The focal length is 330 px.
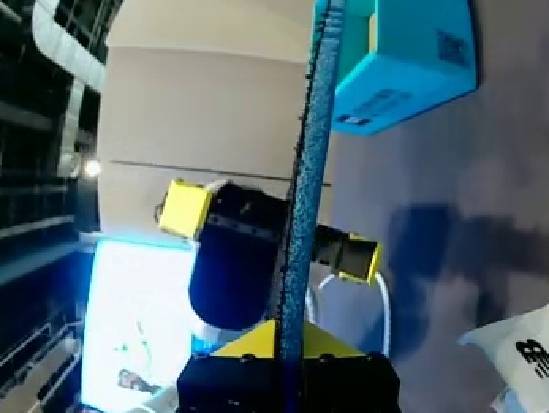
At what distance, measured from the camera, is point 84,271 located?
6.563m

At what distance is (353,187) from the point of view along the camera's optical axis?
73.9 cm

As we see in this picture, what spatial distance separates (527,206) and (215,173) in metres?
1.730

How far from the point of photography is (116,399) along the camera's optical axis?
4.872 feet

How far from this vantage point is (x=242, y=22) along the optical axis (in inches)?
66.71

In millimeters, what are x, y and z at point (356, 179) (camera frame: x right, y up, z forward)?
(181, 59, 718)

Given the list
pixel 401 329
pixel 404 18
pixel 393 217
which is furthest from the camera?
pixel 393 217

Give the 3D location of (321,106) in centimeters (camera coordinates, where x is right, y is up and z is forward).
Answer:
(1.3, 2.8, 9.1)

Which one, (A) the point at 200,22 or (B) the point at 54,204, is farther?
(B) the point at 54,204

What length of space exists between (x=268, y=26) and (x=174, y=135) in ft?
2.699

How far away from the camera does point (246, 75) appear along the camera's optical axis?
1723 millimetres

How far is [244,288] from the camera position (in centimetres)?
25.4

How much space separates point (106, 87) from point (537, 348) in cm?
203.4

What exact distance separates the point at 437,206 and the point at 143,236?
1.838 metres

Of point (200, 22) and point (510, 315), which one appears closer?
point (510, 315)

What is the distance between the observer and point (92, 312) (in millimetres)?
1624

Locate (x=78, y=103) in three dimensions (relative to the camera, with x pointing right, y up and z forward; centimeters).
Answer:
(-407.9, 209.0, 580.0)

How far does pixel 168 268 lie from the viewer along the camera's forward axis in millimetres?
1789

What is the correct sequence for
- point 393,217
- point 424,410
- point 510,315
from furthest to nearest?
point 393,217 > point 424,410 > point 510,315

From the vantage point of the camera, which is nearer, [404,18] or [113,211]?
[404,18]

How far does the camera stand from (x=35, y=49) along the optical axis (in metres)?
4.268

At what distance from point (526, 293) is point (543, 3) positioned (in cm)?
28.8

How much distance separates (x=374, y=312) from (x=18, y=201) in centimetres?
647.9
